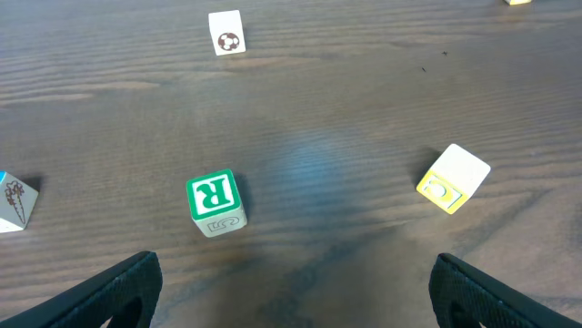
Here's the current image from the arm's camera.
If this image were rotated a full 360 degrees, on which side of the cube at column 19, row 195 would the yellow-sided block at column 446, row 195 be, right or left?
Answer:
right
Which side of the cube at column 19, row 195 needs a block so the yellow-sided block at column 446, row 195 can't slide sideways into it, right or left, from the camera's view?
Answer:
right
